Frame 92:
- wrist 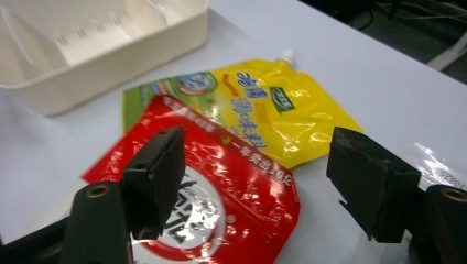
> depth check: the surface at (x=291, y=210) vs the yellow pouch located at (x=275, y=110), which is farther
The yellow pouch located at (x=275, y=110)
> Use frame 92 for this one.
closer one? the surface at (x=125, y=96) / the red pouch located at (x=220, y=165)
The red pouch located at (x=220, y=165)
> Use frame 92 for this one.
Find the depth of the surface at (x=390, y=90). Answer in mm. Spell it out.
Two hundred sixty-eight millimetres
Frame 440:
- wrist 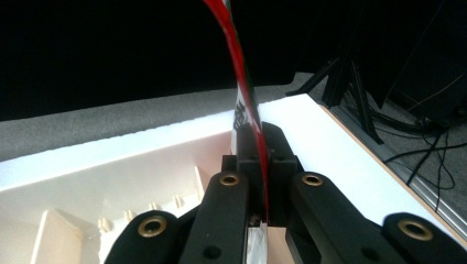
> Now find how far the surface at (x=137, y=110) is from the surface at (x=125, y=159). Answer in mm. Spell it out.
One thousand two hundred seventy-eight millimetres
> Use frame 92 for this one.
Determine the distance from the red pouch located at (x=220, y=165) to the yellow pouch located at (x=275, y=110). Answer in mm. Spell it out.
Eighty-six millimetres
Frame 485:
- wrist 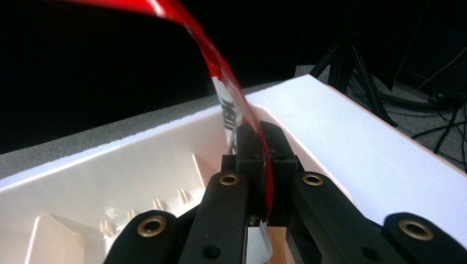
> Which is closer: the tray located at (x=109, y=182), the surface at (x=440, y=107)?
The tray located at (x=109, y=182)
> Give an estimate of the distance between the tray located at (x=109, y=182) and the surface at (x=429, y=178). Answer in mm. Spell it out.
Three hundred four millimetres
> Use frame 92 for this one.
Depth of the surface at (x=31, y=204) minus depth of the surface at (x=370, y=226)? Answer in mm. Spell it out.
One hundred twenty-four millimetres
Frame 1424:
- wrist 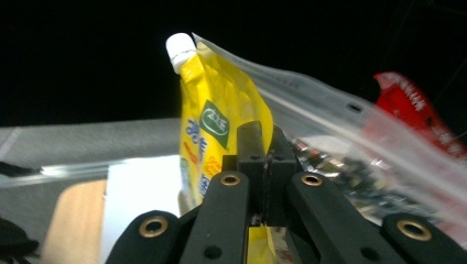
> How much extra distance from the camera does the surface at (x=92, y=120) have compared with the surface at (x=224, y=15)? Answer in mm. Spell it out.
Two hundred twenty-two millimetres
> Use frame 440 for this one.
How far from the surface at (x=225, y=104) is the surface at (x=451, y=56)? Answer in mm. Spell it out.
One thousand thirty-seven millimetres
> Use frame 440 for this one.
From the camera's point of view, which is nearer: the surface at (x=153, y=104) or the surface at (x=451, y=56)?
The surface at (x=451, y=56)
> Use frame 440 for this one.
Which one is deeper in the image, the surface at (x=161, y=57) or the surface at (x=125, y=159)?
The surface at (x=161, y=57)
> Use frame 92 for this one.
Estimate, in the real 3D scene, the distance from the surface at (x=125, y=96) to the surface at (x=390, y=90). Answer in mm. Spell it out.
Two hundred eighty-nine millimetres
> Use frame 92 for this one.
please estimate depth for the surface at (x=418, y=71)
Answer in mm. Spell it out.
Two hundred eighty-five millimetres
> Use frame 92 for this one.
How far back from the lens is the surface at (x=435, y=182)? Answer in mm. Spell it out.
Two hundred three millimetres
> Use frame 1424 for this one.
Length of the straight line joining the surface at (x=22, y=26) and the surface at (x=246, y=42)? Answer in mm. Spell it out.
Eight hundred sixty-seven millimetres
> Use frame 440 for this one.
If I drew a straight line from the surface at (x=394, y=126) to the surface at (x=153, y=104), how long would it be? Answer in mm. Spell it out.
One thousand three hundred forty-six millimetres
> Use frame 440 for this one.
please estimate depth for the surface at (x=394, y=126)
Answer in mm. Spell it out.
One thousand two hundred fifty-one millimetres
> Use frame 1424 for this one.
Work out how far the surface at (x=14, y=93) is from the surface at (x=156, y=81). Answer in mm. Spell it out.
Five hundred ninety-one millimetres
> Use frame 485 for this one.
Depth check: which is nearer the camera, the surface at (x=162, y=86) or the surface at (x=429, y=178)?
The surface at (x=429, y=178)
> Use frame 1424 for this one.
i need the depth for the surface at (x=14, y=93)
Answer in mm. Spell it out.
One thousand twenty-three millimetres
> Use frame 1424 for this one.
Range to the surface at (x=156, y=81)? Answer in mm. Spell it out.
One thousand one hundred fifty-four millimetres
